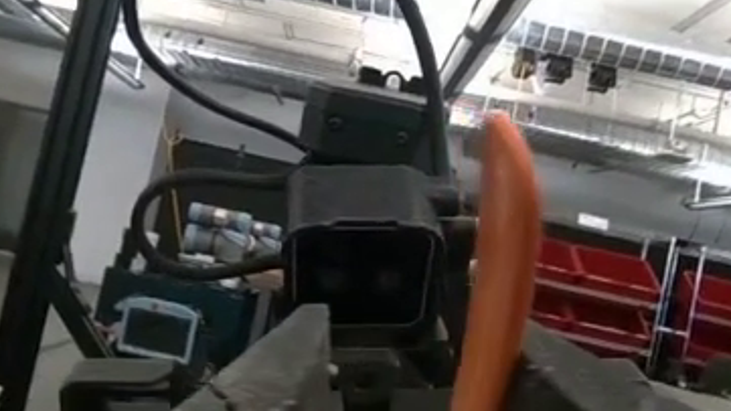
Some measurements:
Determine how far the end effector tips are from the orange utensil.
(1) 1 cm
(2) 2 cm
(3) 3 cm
3

